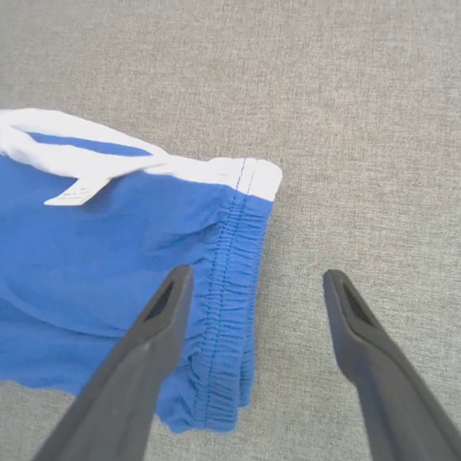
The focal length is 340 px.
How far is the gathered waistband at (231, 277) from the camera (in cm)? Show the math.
True size ≈ 9.4 cm
Opposite edges: (216, 429), (240, 194)
Size in the image = sqrt((240 - 216)^2 + (429 - 194)^2) = 236 px
Distance = focal length * true size / size in the image = 340 * 9.4 / 236 = 13.5 cm
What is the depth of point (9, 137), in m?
0.190
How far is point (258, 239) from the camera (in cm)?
14.1
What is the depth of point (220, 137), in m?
0.191
